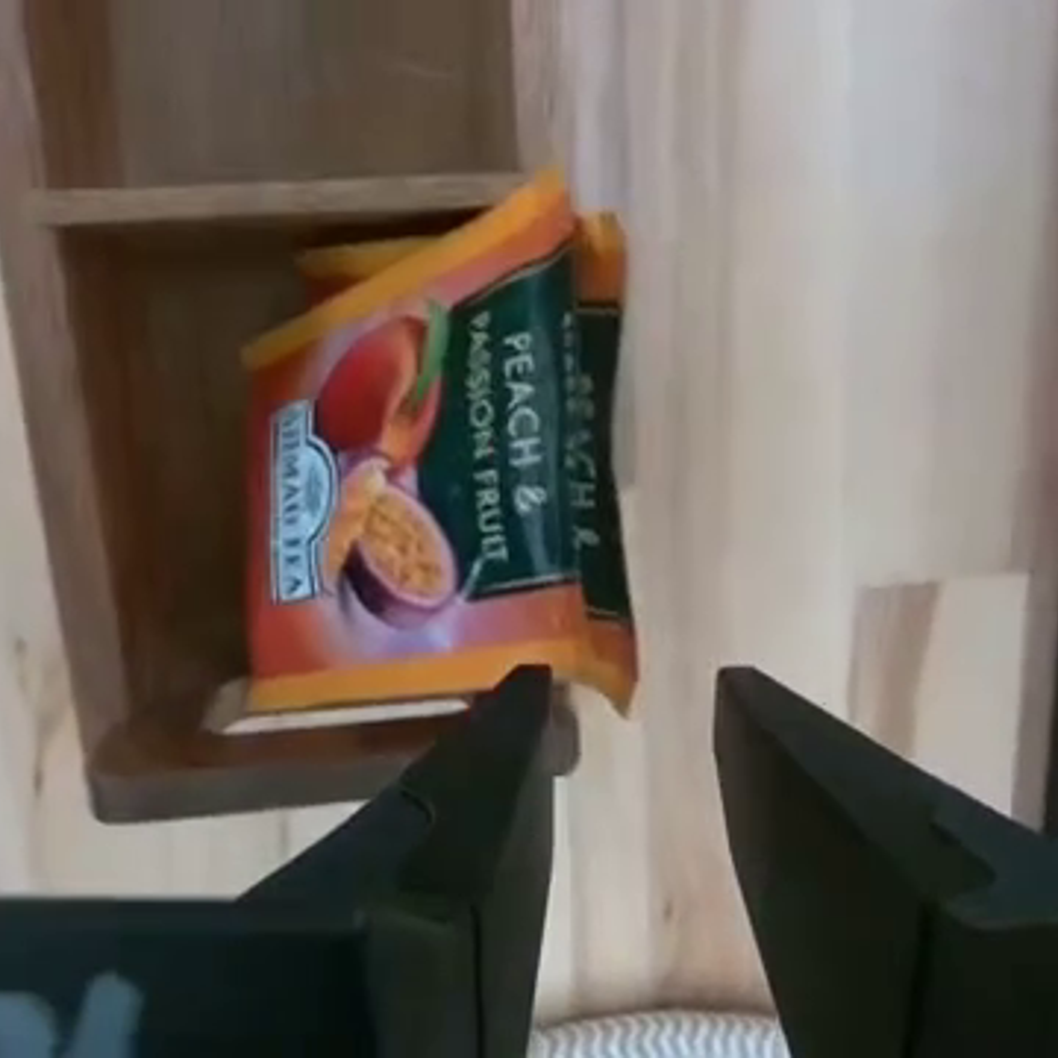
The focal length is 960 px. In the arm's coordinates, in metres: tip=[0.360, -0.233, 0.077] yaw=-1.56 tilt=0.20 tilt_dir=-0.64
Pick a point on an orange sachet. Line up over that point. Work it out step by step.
Orange sachet: at (439, 483)
Spot straight below the gripper: (609, 650)
Error right in the picture: about -0.022 m
Error up in the picture: about 0.021 m
Picture right, in the arm's axes = (cos(yaw), sin(yaw)) = (cos(-1.56), sin(-1.56)) = (0.011, -1.000)
Picture up, in the arm's axes = (-sin(yaw), cos(yaw)) = (1.000, 0.011)
Move = error right * picture right + error up * picture up = -0.022 * (0.011, -1.000) + 0.021 * (1.000, 0.011) = (0.021, 0.022) m
New position = tip + move = (0.360, -0.233) + (0.021, 0.022) = (0.381, -0.211) m
Length of the move = sqrt(0.021^2 + 0.022^2) = 0.030 m
Lined up before moving (within 0.02 m)? 0.030 >= 0.02, so no
